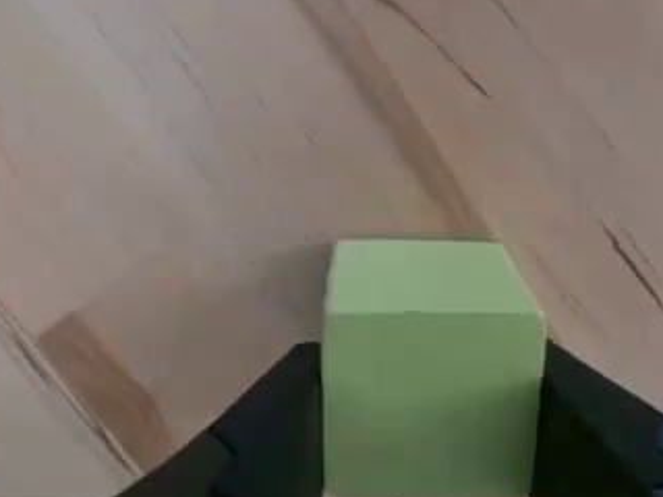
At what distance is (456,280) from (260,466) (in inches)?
1.74

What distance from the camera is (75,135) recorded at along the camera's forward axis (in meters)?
0.12

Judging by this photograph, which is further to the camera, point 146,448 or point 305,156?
point 146,448

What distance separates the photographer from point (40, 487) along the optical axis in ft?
0.48

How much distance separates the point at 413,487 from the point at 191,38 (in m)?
0.08

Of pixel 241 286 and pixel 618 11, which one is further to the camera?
pixel 241 286

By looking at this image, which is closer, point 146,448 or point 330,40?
point 330,40

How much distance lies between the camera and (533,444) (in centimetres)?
8.8

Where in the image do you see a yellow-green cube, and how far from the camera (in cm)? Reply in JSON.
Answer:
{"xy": [431, 367], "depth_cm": 9.0}

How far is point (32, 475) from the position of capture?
146mm

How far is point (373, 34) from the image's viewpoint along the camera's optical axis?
108 millimetres

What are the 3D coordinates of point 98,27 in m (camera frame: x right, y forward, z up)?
(-0.039, 0.115, 0.037)

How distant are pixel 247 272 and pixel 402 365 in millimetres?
43

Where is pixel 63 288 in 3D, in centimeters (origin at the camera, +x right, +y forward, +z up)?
(-5.2, 13.1, -0.8)

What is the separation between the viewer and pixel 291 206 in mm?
119

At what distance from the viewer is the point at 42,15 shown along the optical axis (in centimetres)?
11.6

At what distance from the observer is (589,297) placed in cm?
11.5

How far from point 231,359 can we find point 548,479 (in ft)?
0.22
